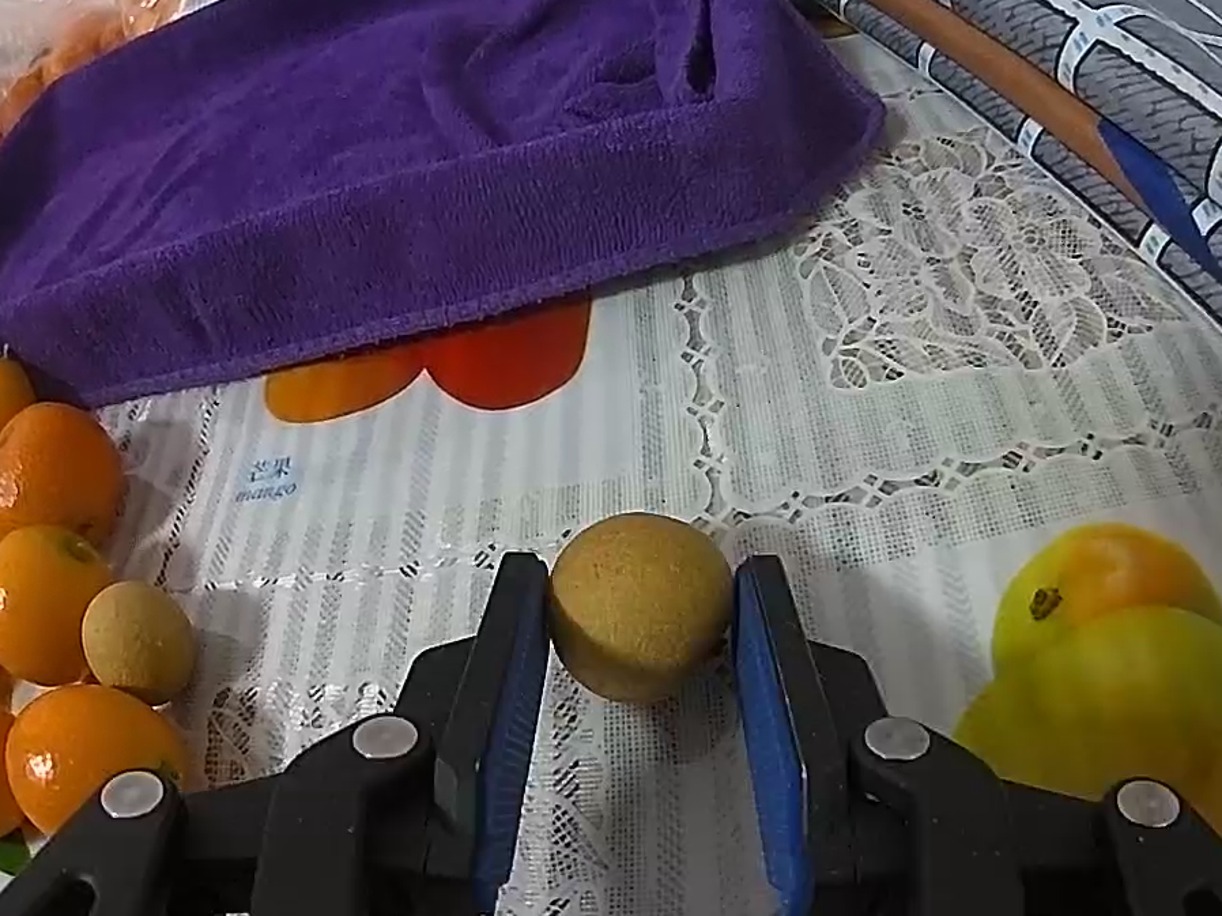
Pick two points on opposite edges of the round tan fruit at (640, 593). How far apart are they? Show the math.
True size ~ 2.8 cm
Endpoints: (640, 512), (640, 705)
Size in pixels = 705 - 512 = 193 px
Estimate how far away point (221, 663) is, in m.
0.143
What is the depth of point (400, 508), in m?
0.160
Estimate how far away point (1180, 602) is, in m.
0.109
